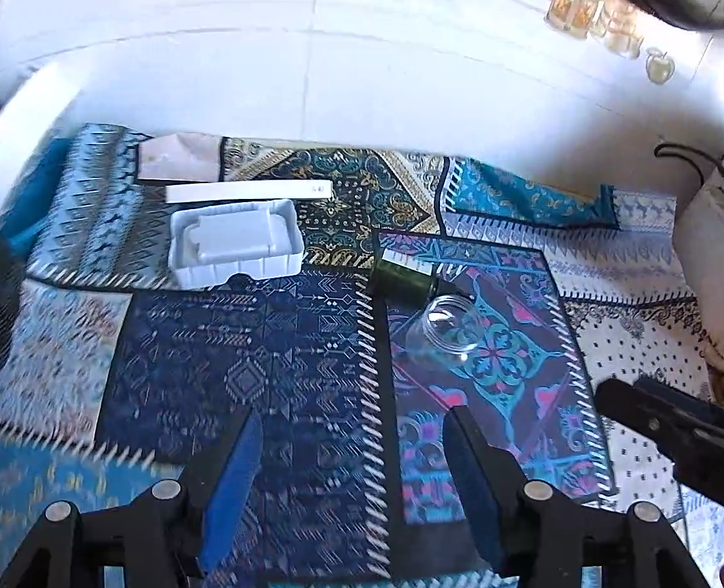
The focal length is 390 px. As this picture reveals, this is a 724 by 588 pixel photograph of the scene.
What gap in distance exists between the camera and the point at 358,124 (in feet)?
1.21

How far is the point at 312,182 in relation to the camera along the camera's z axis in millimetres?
353

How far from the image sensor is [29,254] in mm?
263

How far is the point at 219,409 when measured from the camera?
25.0cm

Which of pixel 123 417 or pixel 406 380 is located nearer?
pixel 123 417

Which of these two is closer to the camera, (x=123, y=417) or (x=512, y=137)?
(x=123, y=417)

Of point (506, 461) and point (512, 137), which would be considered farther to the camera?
point (512, 137)

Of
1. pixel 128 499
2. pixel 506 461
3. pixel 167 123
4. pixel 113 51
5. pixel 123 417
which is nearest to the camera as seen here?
pixel 506 461

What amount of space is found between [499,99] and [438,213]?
14.4cm

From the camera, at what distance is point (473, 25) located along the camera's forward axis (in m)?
0.28

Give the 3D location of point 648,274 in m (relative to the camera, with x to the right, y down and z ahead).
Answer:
(0.343, -0.029, 0.375)

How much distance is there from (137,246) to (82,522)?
12.61 inches

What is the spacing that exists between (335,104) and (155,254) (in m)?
0.22

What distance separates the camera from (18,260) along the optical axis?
255mm

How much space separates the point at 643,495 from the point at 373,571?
0.832ft

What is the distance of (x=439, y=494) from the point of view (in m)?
0.24

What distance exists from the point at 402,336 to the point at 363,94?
231 millimetres

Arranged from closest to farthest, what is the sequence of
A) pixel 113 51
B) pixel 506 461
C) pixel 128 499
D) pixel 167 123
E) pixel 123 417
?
pixel 506 461, pixel 128 499, pixel 123 417, pixel 113 51, pixel 167 123

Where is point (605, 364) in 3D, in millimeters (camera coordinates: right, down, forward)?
(244, 67, 333)

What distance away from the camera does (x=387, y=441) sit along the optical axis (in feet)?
0.84

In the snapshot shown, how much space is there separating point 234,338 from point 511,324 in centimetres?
24.2

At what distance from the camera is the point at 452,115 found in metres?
0.36

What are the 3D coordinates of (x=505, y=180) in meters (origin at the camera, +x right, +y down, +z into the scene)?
(0.160, -0.128, 0.403)
